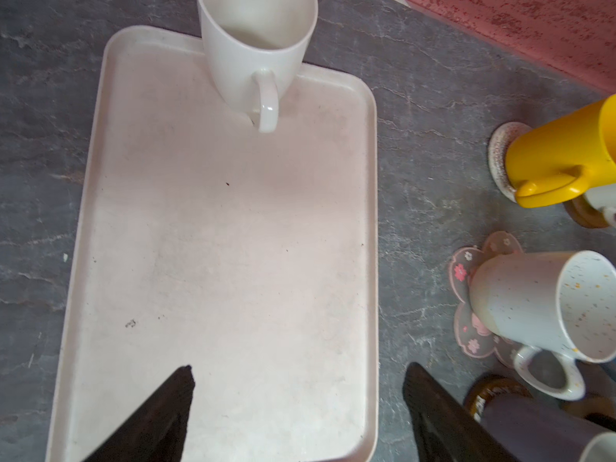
<question>Estimate the straight-line distance from the gripper tips to the pink flower coaster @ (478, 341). Answer in cm. Answer in JSON.</question>
<answer>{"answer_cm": 30.9}</answer>
<question>from the fingertips, is the beige tray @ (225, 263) under 30 cm away
Answer in JSON.</question>
<answer>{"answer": true}</answer>
<question>Do you know how far the fingertips are from the handle @ (573, 390) in cm? Answer in JSON.</question>
<answer>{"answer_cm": 27.9}</answer>
